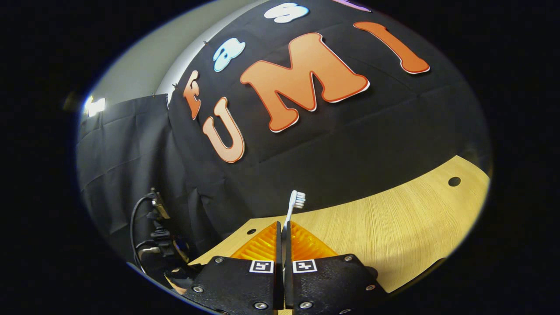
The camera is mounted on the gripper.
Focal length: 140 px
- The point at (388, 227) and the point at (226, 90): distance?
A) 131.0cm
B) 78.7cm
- B)
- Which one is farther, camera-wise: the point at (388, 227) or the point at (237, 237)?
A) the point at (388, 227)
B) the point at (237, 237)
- B)
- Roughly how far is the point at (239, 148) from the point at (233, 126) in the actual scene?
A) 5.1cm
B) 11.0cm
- B)
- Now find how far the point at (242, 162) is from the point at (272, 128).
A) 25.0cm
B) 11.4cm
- A)
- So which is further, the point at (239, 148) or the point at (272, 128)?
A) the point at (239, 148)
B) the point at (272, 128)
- A)
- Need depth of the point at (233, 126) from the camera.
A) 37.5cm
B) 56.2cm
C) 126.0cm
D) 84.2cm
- B)
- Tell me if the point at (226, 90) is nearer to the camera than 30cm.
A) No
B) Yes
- A)
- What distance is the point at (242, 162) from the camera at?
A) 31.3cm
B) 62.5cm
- B)
